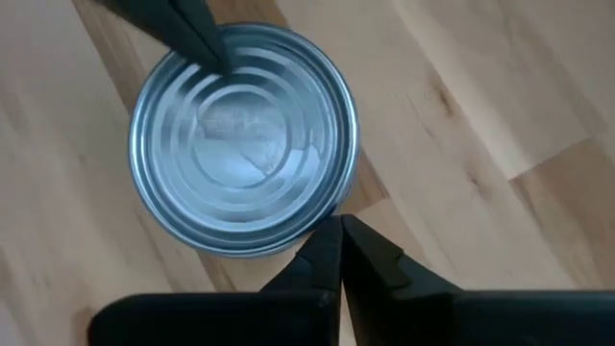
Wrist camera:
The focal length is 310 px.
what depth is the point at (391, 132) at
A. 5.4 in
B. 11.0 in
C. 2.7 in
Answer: A
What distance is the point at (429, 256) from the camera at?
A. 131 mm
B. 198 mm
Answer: A
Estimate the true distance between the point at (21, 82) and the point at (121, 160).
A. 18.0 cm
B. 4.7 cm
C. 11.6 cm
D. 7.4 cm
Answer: D
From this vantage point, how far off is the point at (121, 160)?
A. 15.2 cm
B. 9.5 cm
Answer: A
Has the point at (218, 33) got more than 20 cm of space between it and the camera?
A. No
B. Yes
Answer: A
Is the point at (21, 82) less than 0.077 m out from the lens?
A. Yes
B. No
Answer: B
